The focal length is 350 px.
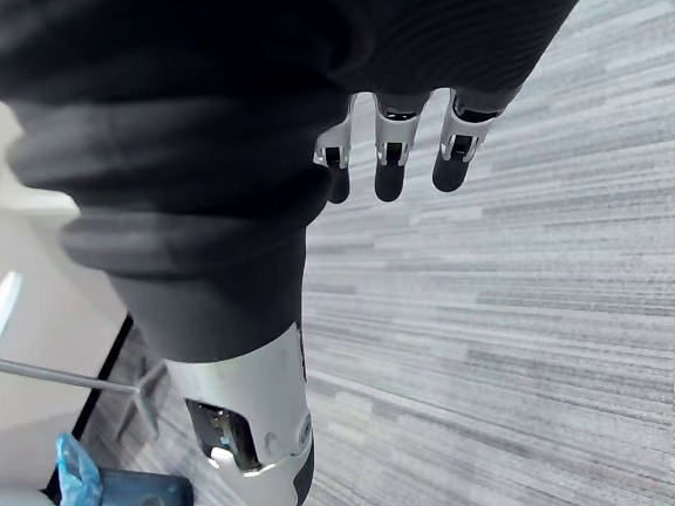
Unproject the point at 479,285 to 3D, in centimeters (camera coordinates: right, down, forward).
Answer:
(30.6, 6.9, 76.2)

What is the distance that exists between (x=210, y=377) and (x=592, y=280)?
73.9 cm

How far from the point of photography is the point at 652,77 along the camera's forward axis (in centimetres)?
70.7

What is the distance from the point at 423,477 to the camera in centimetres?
66.6

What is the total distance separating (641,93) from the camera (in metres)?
0.709

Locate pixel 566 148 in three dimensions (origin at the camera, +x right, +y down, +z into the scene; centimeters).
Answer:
(48.6, -22.3, 76.5)

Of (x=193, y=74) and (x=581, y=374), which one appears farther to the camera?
(x=581, y=374)

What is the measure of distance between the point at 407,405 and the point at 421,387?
51 mm

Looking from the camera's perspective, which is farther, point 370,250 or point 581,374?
point 370,250

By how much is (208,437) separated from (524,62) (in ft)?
0.354

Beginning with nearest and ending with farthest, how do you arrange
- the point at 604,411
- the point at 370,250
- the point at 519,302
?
the point at 604,411 → the point at 519,302 → the point at 370,250

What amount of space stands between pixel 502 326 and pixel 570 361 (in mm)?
127

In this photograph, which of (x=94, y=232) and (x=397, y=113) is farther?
(x=397, y=113)

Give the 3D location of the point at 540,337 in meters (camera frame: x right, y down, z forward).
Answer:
(0.371, 0.156, 0.644)

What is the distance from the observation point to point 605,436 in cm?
52.6

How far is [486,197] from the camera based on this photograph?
2.778ft

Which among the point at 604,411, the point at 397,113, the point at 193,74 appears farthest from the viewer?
the point at 604,411

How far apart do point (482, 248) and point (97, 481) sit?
106.7 centimetres

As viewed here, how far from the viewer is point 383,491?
0.703 meters

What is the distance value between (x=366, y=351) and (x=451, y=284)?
271 mm

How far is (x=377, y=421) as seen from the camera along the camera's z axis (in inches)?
30.69

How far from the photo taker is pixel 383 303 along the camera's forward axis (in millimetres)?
915

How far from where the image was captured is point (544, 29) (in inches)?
2.87
